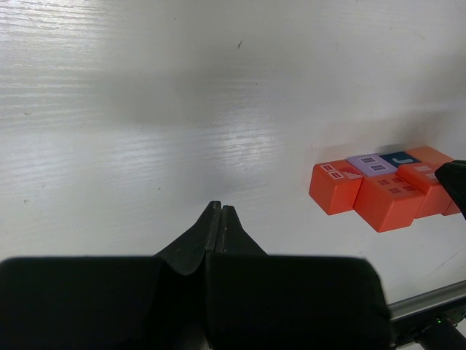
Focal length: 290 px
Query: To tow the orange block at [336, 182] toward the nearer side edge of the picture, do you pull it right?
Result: Yes
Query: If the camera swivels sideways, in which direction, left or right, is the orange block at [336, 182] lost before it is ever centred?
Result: Left
